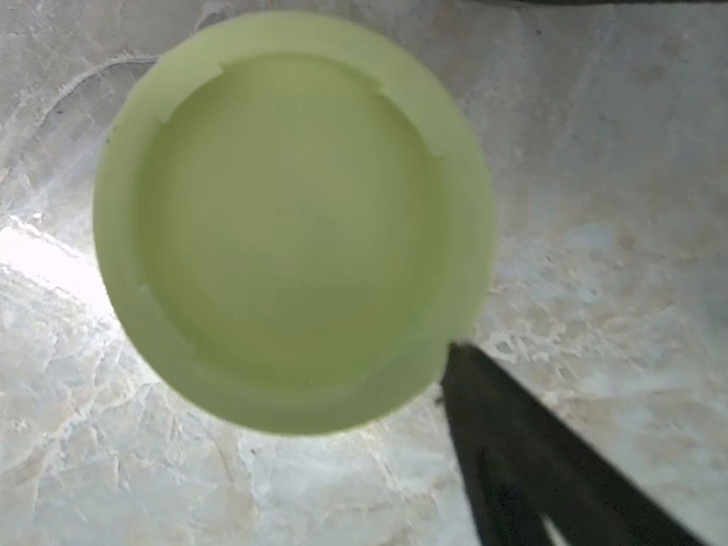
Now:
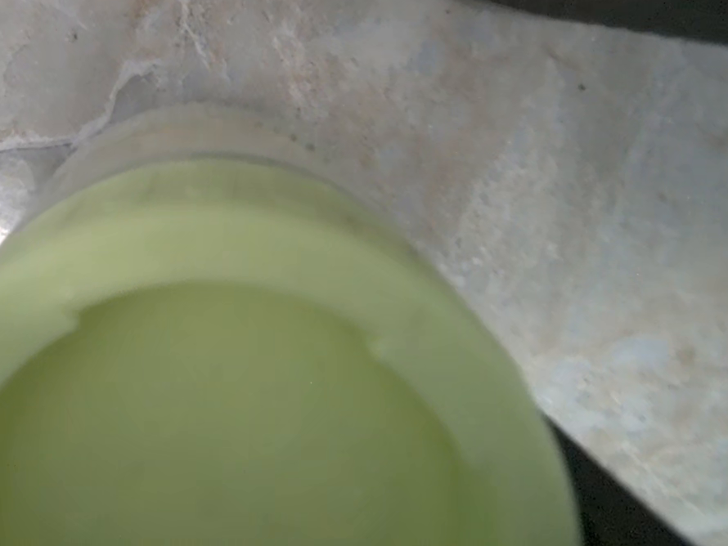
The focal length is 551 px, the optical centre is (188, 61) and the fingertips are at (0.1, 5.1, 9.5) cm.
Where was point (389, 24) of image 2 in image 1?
out of view
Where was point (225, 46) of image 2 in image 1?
out of view
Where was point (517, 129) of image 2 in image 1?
[491, 61]
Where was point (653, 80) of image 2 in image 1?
[593, 28]
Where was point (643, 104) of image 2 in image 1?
[586, 46]
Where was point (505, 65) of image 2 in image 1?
[481, 14]
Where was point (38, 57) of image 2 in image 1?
out of view
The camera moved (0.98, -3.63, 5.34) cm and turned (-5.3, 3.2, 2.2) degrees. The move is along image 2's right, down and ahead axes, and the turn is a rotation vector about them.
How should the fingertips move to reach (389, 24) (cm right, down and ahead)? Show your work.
In image 1: out of view, so can't triangulate
Depth ≈ 13.3 cm
Right of the camera = (x − centre x) × depth / focal length = (389 − 188) × 13.3 / 551 = 4.9 cm
Down from the camera = (y − centre y) × depth / focal length = (24 − 61) × 13.3 / 551 = -0.9 cm
Offset = (right, down, depth) − fingertips = (4.9, -0.9, 13.3) − (0.1, 5.1, 9.5) = (4.8, -6.0, 3.8) cm
Between the fingers? no
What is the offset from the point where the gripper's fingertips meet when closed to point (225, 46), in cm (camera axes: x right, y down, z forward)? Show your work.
In image 1: out of view, so can't triangulate
Depth ≈ 13.5 cm
Right of the camera = (x − centre x) × depth / focal length = (225 − 188) × 13.5 / 551 = 0.9 cm
Down from the camera = (y − centre y) × depth / focal length = (46 − 61) × 13.5 / 551 = -0.4 cm
Offset = (right, down, depth) − fingertips = (0.9, -0.4, 13.5) − (0.1, 5.1, 9.5) = (0.8, -5.5, 4.0) cm
Between the fingers? no
